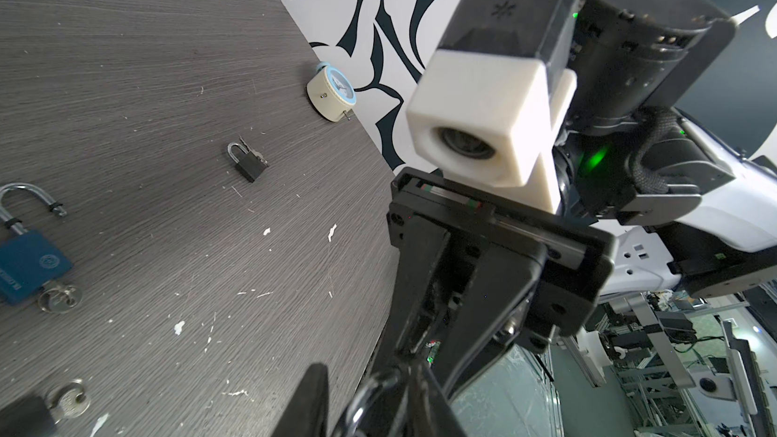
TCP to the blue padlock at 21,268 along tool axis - 11 cm
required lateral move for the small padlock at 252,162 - Left
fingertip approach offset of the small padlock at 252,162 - 32 cm
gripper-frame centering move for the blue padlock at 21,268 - 23 cm to the left / 4 cm down
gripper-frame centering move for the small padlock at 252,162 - 14 cm to the left / 5 cm down
